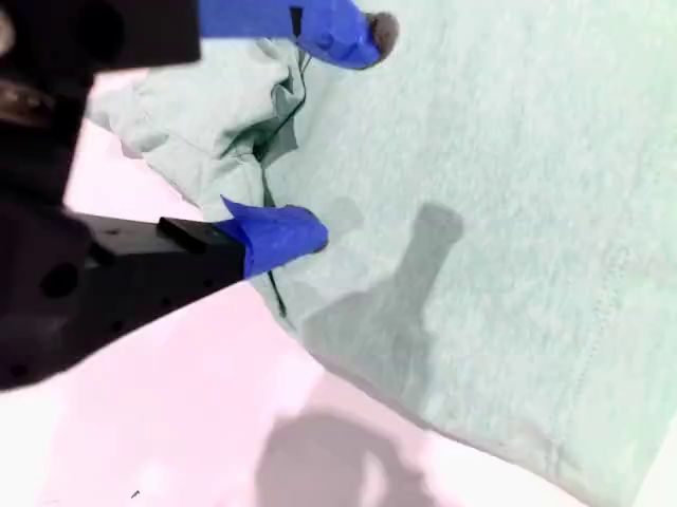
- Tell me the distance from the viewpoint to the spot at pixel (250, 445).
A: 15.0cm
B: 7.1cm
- A
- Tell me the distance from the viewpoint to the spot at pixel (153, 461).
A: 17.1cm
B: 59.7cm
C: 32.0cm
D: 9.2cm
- A
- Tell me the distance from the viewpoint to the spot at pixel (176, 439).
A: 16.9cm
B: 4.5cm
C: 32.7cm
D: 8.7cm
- A
